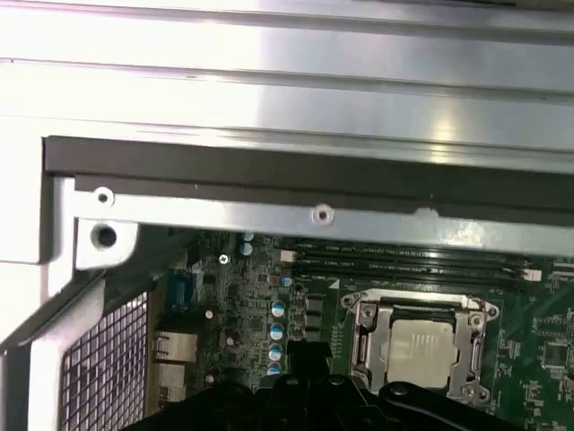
Based on this photo, what's the distance between the point at column 521, row 127 and the cpu at column 421, row 345? [m] No need to be exact. Reply in plain English. My estimate is 0.17 metres.
Based on this photo, what's the distance between the point at column 227, row 170 and the point at column 554, row 326? [m] No need to be exact. Reply in plain English. My estimate is 0.26 metres.
Based on this photo, what's the distance between the point at column 142, row 90 and the point at column 273, row 222? [m] No need to be exact. Reply in plain English. My estimate is 0.21 metres.
Based on this photo, what's the distance between the point at column 524, row 119 and the point at column 380, row 413? [m] No need to be exact. Reply in plain English. My estimate is 0.24 metres.
Work out how far the point at column 380, row 413 is from the camera's viewpoint. [m] No need to be exact. Reply in plain English. Close to 0.09 metres.
So how far away from us is the point at column 142, row 90 in this picture? [m] No need to be exact. Reply in plain English. The point at column 142, row 90 sits about 0.24 metres away.
Which object has the greater depth, the point at column 227, row 170 or the cpu at column 421, row 345? Reply in plain English. I think the cpu at column 421, row 345.
What's the front-to-back distance from the point at column 273, row 222 to the point at column 521, row 127, relative to the camera? [m] No need to be exact. Reply in plain English. It's 0.17 metres deeper.
